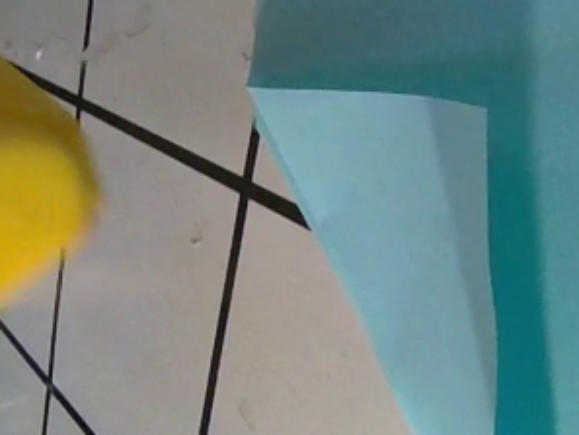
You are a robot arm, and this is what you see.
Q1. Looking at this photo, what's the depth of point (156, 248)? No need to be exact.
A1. The distance from the camera to point (156, 248) is 22 cm.

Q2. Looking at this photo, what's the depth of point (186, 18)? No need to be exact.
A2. The distance from the camera to point (186, 18) is 21 cm.

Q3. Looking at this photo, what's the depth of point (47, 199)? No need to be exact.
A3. The distance from the camera to point (47, 199) is 11 cm.

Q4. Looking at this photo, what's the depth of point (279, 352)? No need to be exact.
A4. The distance from the camera to point (279, 352) is 17 cm.

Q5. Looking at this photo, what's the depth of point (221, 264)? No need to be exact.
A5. The distance from the camera to point (221, 264) is 19 cm.

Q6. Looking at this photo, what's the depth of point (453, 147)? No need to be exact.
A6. The distance from the camera to point (453, 147) is 13 cm.

